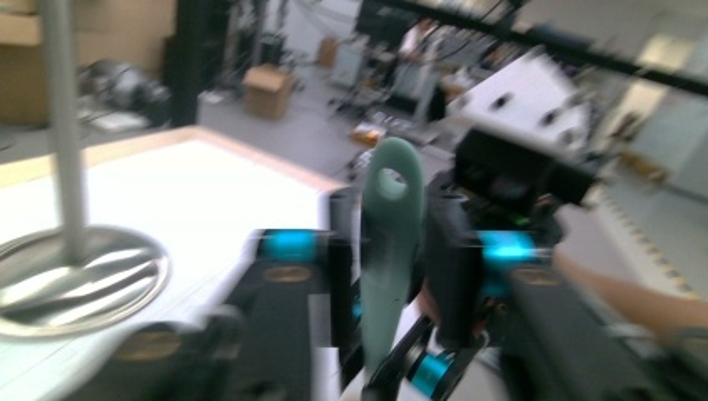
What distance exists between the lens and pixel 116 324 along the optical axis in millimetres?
288

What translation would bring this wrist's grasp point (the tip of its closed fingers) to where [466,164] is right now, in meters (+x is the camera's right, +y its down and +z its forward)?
(0.041, -0.024, 0.050)

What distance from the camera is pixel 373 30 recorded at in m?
3.173

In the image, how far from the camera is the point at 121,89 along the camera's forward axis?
6.902 feet

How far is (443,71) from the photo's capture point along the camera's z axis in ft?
10.853

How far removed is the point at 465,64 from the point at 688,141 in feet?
8.548

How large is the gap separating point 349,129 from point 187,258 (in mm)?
2932

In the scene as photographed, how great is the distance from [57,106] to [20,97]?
2.024 meters

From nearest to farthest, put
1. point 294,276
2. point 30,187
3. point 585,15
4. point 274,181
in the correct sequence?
point 294,276, point 30,187, point 274,181, point 585,15

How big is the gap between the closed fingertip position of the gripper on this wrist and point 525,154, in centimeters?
7.7

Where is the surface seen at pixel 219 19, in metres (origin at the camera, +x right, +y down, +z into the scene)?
(-1.158, -1.559, 3.099)

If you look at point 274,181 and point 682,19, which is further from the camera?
point 682,19

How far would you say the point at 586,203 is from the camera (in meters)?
0.156

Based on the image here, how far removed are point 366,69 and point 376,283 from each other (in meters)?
3.773

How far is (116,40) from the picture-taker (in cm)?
249.5

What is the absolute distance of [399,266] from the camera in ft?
0.322

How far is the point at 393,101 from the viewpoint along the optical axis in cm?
300.6

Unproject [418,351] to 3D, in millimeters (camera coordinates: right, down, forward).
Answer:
(25, 58, 140)

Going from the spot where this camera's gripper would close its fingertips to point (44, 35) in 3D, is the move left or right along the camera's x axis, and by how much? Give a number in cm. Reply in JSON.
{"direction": "left", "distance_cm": 20.9}

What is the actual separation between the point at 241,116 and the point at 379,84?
4.876 feet

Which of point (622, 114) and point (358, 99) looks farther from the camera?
point (622, 114)

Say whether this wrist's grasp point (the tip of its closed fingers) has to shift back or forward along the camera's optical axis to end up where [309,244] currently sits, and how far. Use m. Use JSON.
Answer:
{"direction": "back", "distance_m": 0.032}

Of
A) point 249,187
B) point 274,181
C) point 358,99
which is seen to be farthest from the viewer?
point 358,99

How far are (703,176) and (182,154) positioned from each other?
4.906 meters

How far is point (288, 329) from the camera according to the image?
0.187 ft

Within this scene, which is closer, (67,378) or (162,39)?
(67,378)

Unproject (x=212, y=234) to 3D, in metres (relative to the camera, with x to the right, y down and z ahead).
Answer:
(-0.165, 0.040, 0.423)
